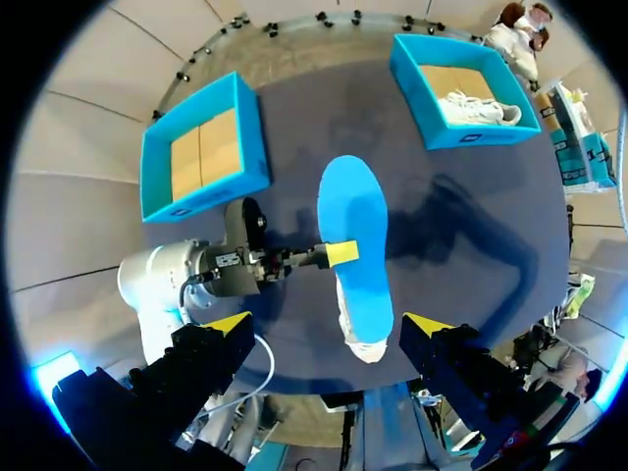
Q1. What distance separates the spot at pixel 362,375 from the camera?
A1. 51.2 centimeters.

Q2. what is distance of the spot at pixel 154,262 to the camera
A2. 19.9 centimeters.

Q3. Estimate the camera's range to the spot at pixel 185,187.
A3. 52.4 centimeters.

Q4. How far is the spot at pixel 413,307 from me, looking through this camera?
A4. 48.3 centimeters.

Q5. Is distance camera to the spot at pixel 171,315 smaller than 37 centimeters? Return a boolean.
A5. True

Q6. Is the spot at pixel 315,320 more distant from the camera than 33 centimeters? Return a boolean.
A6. True

